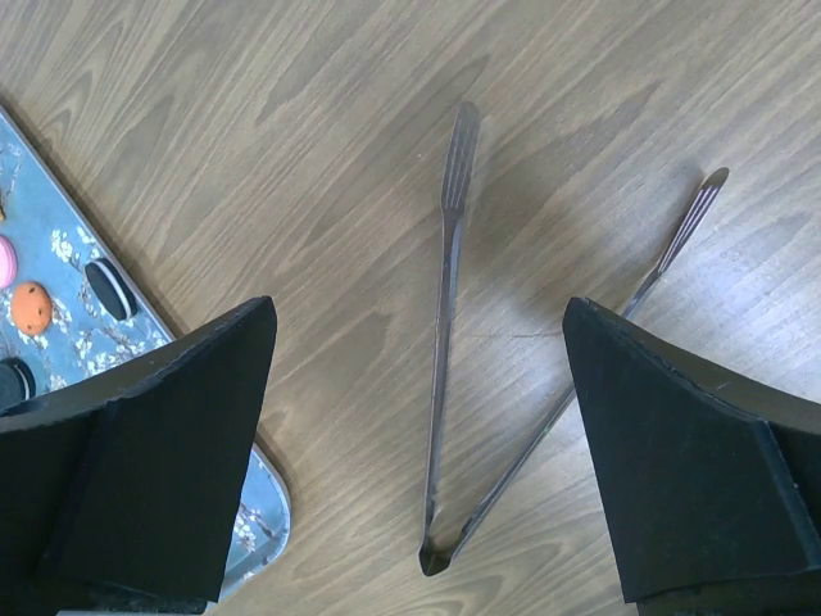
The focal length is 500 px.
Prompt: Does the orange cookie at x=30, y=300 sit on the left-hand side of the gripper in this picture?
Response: yes

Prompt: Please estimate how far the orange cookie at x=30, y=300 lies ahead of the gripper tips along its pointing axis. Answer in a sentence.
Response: Along the gripper's pointing direction, the orange cookie at x=30, y=300 lies ahead of the fingertips by 15.8 centimeters.

